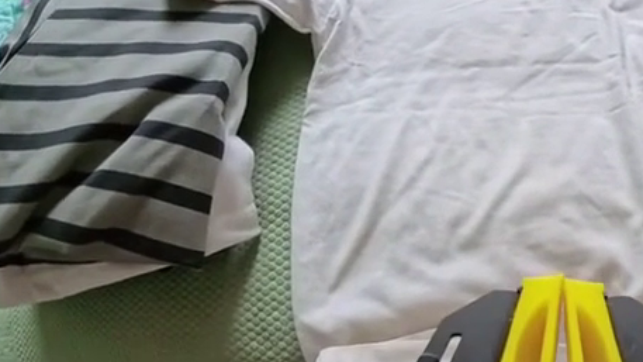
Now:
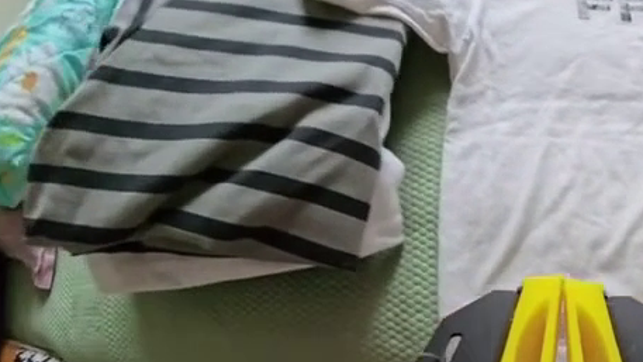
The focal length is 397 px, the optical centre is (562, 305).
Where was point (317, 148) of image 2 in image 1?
[157, 141]
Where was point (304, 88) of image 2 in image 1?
[153, 81]
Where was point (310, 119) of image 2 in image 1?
[155, 112]
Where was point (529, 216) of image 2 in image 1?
[384, 196]
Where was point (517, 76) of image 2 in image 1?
[383, 51]
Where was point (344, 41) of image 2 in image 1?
[197, 31]
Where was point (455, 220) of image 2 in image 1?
[308, 207]
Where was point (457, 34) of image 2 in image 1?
[322, 13]
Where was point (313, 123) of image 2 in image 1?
[156, 115]
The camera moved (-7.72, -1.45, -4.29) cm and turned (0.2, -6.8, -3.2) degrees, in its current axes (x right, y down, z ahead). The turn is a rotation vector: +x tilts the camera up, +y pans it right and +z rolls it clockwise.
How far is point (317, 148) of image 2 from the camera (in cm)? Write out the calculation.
In image 1: (157, 141)
Lens distortion: too large to triangulate
Depth by eye ≈ 26.2 cm
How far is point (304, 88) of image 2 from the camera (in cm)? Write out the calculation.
In image 1: (153, 81)
Lens distortion: too large to triangulate
Depth by eye ≈ 25.1 cm
